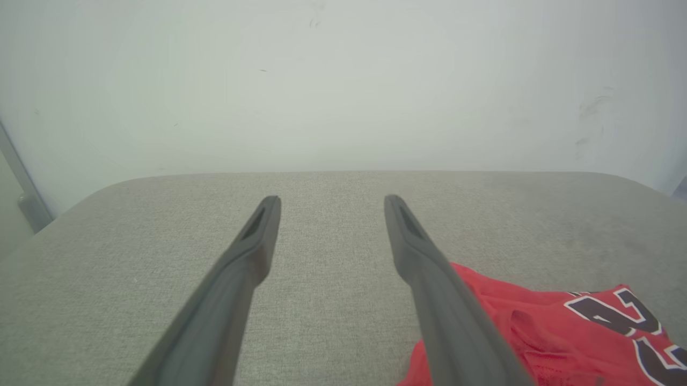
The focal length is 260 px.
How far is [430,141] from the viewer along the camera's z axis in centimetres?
67.2

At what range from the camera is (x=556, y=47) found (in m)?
0.587

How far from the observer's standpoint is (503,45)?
0.576m

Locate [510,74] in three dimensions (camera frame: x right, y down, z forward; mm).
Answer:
(397, -257, 609)

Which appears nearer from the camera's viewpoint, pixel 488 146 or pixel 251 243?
pixel 251 243

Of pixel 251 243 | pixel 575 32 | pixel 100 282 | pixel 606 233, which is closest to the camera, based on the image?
pixel 251 243

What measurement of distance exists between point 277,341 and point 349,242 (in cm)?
13.3

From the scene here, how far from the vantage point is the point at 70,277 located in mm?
261

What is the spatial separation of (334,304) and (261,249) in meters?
0.187

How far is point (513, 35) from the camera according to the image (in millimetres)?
569

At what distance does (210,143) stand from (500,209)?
614mm

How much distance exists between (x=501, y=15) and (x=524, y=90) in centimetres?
18.7

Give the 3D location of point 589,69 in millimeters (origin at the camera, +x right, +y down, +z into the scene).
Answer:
(608, -281, 617)

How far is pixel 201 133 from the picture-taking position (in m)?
0.613

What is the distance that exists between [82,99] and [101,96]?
0.148 feet

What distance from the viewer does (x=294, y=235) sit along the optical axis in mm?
322

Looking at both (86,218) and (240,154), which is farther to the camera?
(240,154)

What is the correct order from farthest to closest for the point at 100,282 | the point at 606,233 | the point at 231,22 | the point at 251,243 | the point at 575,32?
the point at 575,32 → the point at 231,22 → the point at 606,233 → the point at 100,282 → the point at 251,243

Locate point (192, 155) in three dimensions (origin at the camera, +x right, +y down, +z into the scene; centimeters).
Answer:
(-36.3, -7.0, 63.8)

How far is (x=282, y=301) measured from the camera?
0.243 meters

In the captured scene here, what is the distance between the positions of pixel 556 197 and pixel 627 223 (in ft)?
0.316

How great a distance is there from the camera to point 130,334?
21.1 centimetres

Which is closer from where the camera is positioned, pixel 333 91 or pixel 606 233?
pixel 606 233
